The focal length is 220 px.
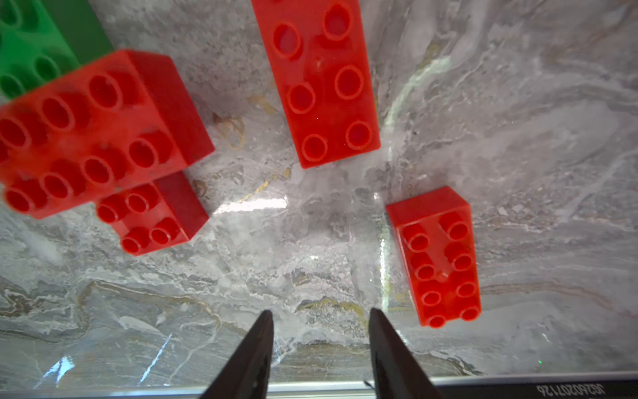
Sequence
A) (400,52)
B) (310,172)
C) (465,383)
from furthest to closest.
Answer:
(465,383), (310,172), (400,52)

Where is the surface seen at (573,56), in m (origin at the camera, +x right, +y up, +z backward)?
(0.099, 0.050, -0.087)

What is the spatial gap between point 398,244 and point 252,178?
0.254 feet

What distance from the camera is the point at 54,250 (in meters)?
0.135

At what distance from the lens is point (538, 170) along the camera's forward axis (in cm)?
10.5

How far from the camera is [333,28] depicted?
69 mm

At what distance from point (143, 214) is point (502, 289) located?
0.198 metres

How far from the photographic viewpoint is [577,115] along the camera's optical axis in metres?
0.095

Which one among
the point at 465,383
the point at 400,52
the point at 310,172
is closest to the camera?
the point at 400,52

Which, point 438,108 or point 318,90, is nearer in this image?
point 318,90

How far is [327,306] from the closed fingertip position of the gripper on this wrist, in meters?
0.053

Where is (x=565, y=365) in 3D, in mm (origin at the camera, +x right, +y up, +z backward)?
(177, -114, -161)

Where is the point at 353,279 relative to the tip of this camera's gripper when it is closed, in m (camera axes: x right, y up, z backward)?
(0.020, 0.003, -0.040)

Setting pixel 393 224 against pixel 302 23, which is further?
pixel 393 224

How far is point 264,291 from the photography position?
142 mm

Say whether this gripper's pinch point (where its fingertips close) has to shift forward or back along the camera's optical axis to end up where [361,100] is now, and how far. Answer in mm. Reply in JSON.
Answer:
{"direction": "back", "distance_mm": 19}

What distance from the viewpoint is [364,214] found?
0.118 metres

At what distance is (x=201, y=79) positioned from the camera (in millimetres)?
95

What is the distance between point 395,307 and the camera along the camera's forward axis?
14.4 centimetres

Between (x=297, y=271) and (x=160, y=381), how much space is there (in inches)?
6.53

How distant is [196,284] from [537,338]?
22.8cm

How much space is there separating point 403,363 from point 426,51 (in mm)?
103

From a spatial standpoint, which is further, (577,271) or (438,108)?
(577,271)

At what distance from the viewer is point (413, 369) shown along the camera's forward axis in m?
0.064

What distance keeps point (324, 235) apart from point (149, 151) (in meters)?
0.084

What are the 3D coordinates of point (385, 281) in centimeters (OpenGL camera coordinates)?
(4.0, -4.8, -13.5)

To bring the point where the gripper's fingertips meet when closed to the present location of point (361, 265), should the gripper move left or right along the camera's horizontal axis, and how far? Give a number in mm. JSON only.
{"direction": "right", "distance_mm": 24}
